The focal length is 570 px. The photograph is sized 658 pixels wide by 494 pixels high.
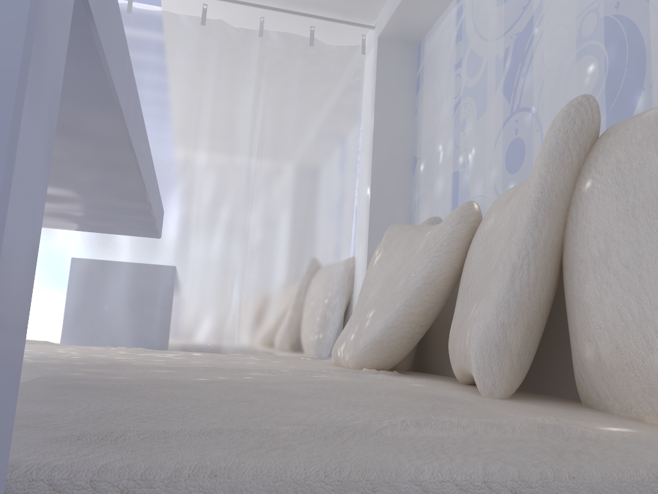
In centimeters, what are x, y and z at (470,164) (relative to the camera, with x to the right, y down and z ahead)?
(51, -30, 205)

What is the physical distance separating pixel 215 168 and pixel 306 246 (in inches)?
20.3

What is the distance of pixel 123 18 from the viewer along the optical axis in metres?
2.45

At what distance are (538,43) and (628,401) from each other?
126cm

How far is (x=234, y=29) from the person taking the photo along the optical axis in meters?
2.59

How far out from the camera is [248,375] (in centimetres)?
104

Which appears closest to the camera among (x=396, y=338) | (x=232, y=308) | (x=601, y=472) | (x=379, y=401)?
(x=601, y=472)

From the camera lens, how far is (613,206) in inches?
32.3

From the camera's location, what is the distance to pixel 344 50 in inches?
106

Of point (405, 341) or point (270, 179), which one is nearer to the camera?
point (405, 341)

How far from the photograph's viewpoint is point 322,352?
2479 mm

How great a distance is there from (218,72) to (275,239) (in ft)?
2.57

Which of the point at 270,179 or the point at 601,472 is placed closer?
the point at 601,472

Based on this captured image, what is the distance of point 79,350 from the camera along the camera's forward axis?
1727mm

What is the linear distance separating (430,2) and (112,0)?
85.3 inches

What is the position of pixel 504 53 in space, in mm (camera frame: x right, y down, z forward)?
(580, -639, 1886)

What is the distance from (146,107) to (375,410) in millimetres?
2118

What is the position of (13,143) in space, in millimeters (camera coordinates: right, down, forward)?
(-142, -47, 258)

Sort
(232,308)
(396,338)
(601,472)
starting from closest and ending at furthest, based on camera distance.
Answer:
1. (601,472)
2. (396,338)
3. (232,308)

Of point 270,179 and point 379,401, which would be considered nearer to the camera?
point 379,401

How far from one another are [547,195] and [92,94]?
0.71m

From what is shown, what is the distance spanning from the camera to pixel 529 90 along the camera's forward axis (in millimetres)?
1711

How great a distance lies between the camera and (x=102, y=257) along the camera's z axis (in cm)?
229
